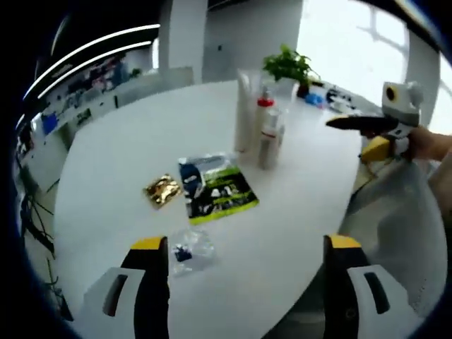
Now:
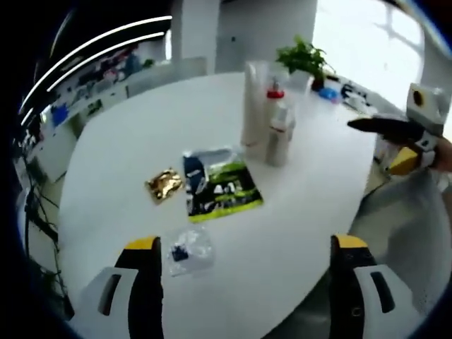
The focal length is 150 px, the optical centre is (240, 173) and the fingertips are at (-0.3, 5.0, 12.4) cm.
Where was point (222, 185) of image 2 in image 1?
[219, 189]
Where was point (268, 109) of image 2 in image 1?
[260, 116]
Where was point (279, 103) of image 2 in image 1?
[269, 110]
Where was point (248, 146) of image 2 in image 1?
[241, 152]
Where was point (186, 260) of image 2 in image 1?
[189, 260]
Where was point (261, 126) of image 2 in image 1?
[253, 133]
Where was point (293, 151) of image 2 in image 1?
[284, 155]
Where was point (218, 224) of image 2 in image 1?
[218, 225]
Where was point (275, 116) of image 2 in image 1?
[266, 123]
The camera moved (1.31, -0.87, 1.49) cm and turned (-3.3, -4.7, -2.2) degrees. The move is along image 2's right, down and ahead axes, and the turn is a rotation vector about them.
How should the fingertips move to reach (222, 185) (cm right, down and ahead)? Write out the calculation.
In image 1: (219, 189)
Lens distortion: small
Corrected for the turn = (219, 189) rotated by (3.3, 4.7, 2.2) degrees = (231, 180)
Disparity in x = 231 - 222 = 9 px, too small to triangulate
Estimated depth ≈ 24.7 cm
Right of the camera = (x - centre x) * depth / focal length = (222 - 240) * 24.7 / 150 = -3.0 cm
Down from the camera = (y - centre y) * depth / focal length = (185 - 173) * 24.7 / 150 = 2.0 cm
From the fingertips = (right, down, depth) - fingertips = (-3.0, 2.0, 24.7) - (-0.3, 5.0, 12.4) = (-2.7, -3.0, 12.3) cm
If I closed now, would that point be between the fingertips? no
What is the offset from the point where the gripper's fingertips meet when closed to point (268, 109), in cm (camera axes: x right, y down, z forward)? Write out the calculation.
In image 1: (260, 116)
Lens distortion: small
Corrected for the turn = (260, 116) rotated by (3.3, 4.7, 2.2) degrees = (276, 106)
Disparity in x = 276 - 268 = 8 px, too small to triangulate
Estimated depth ≈ 24.5 cm
Right of the camera ≈ 5.0 cm
Down from the camera ≈ -11.3 cm
From the fingertips = (right, down, depth) - fingertips = (5.0, -11.3, 24.5) - (-0.3, 5.0, 12.4) = (5.3, -16.3, 12.1) cm
If I closed now, would that point be between the fingertips? no
